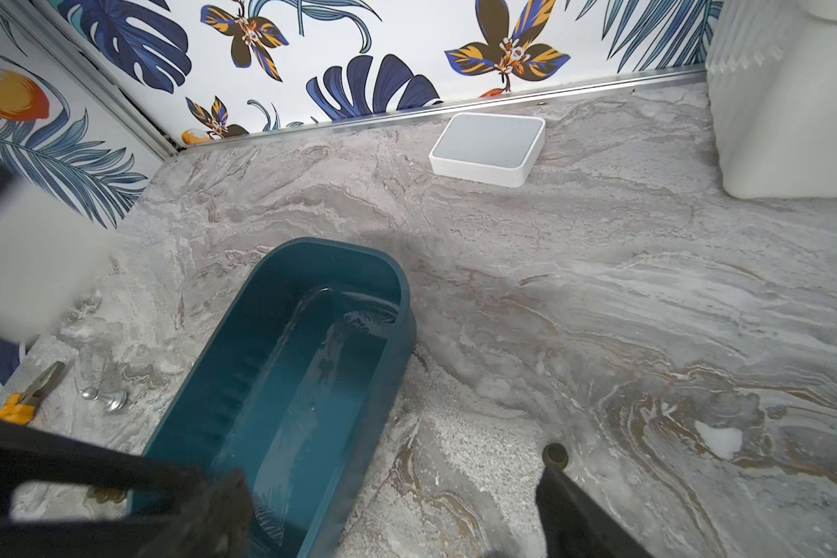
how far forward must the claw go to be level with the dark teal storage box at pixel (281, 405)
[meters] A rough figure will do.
0.17 meters.
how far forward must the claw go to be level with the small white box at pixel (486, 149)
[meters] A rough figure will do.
0.31 meters.
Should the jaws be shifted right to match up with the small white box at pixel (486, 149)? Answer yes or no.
Yes.
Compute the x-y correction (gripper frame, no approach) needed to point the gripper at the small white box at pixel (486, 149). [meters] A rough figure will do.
0.09 meters right, 0.06 meters up.
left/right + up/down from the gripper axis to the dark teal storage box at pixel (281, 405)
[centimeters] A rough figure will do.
11 centimeters left, 14 centimeters down.
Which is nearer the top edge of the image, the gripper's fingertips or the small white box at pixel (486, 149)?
The small white box at pixel (486, 149).
